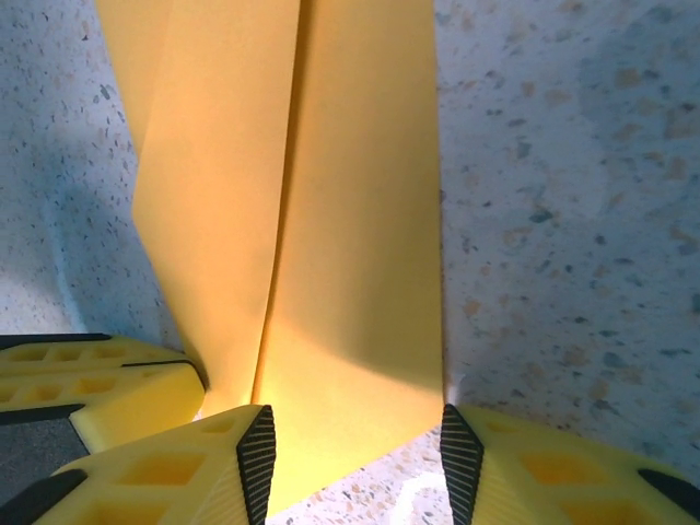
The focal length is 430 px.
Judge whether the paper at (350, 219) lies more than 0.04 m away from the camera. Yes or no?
yes
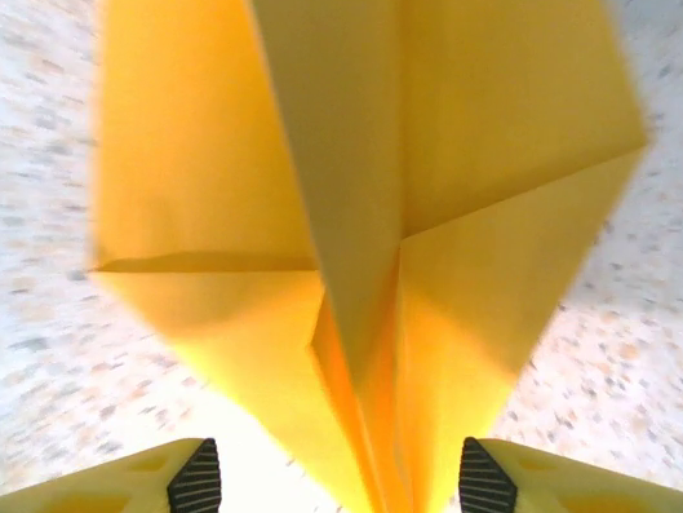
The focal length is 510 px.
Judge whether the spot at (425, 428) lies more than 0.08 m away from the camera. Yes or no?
yes
